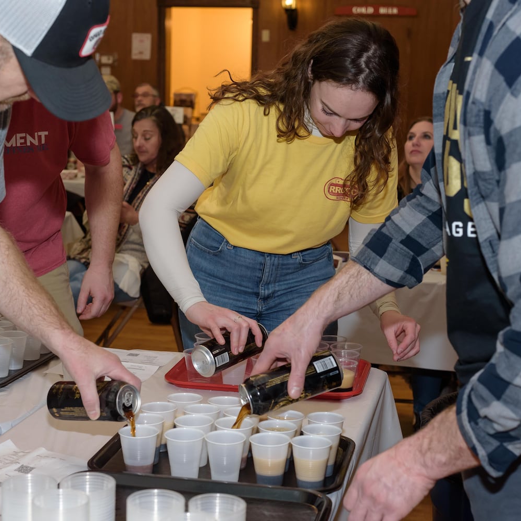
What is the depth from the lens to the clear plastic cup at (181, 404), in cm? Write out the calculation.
Edge pixels: (176, 412), (203, 397)
Actual size across the view: about 6.9 cm
Size in the image = sqrt((203 - 176)^2 + (412 - 397)^2) = 31 px
Focal length: about 730 px
Depth = focal length * actual size / size in the image = 730 * 6.9 / 31 = 162.5 cm
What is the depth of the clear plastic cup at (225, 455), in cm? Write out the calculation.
Edge pixels: (225, 429), (225, 481)
Actual size across the view: about 9.4 cm
Size in the image = 481 - 429 = 52 px
Depth = focal length * actual size / size in the image = 730 * 9.4 / 52 = 132.0 cm
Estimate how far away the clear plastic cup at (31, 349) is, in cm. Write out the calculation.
Edge pixels: (31, 335), (26, 360)
Actual size across the view: about 7.0 cm
Size in the image = sqrt((31 - 26)^2 + (360 - 335)^2) = 25 px
Depth = focal length * actual size / size in the image = 730 * 7.0 / 25 = 204.4 cm
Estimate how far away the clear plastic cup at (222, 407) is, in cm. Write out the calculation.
Edge pixels: (208, 403), (238, 398)
Actual size across the view: about 6.6 cm
Size in the image = sqrt((238 - 208)^2 + (403 - 398)^2) = 30 px
Depth = focal length * actual size / size in the image = 730 * 6.6 / 30 = 160.6 cm
